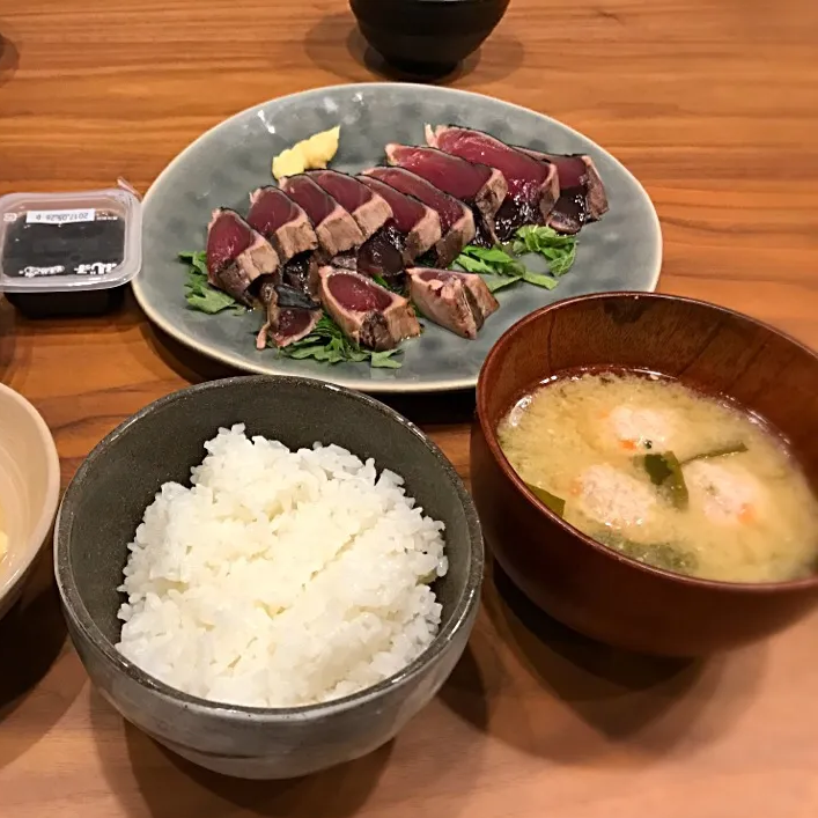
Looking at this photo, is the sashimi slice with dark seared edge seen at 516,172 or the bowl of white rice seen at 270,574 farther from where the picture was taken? The more distant is the sashimi slice with dark seared edge.
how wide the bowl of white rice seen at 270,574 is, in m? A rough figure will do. roughly 0.12 m
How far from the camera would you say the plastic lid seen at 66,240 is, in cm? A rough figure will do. Roughly 50 cm from the viewpoint.
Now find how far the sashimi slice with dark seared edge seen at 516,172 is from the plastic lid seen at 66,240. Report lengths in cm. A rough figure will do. ~20 cm
